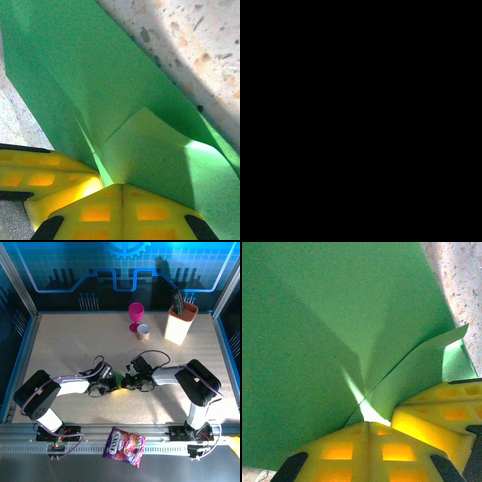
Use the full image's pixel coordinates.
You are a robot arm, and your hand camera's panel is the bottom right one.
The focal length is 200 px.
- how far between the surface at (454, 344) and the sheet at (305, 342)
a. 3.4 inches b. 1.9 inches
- a
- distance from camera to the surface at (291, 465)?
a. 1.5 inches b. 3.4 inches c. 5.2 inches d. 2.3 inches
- d
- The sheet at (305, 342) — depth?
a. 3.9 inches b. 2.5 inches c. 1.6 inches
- b
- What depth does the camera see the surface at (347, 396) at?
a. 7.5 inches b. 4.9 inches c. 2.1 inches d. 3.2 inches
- d
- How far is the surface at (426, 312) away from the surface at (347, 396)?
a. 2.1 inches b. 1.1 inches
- a
